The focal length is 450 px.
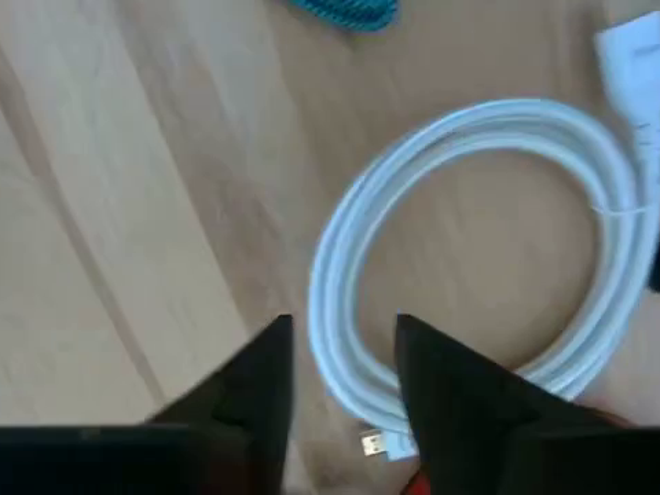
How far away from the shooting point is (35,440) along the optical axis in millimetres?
34

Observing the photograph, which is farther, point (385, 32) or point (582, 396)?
point (582, 396)

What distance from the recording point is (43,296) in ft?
0.524

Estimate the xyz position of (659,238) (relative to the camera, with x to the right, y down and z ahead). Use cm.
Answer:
(12.8, -0.3, 18.0)

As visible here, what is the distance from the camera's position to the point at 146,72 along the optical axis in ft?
0.466

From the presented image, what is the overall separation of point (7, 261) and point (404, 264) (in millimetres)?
147

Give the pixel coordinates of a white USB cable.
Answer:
(477, 120)

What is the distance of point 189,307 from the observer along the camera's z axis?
169 millimetres

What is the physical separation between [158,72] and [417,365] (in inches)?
4.78

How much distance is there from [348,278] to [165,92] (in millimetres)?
87

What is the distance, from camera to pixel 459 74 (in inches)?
6.09

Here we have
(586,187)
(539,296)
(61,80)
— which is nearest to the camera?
(61,80)

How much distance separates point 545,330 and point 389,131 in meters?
0.105

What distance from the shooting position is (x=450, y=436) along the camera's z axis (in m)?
0.076

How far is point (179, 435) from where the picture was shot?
3.5 cm

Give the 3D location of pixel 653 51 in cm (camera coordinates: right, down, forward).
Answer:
(10.4, -6.3, 15.0)

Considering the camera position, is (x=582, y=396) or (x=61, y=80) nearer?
(x=61, y=80)

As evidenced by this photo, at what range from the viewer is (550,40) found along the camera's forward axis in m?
0.155
